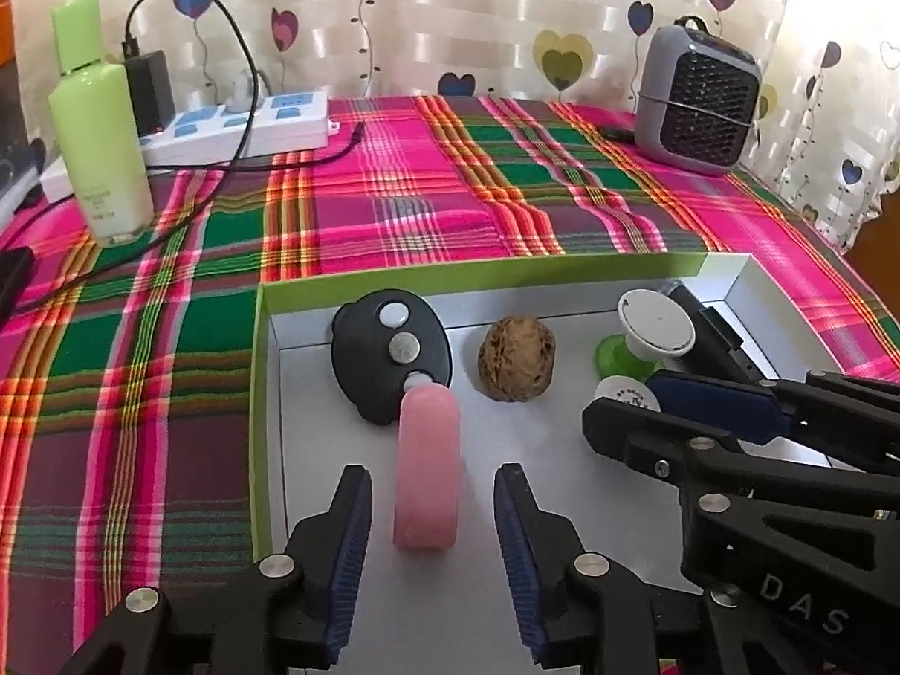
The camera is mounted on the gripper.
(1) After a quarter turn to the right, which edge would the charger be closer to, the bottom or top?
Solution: top
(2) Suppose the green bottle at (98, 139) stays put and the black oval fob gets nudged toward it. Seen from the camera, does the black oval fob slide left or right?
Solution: left
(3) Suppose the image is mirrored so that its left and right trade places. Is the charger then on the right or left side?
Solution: right
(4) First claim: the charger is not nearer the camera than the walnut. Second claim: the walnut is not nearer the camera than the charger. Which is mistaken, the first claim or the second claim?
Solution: the second claim
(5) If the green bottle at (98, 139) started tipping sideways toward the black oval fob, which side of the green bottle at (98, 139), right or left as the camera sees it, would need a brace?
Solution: right
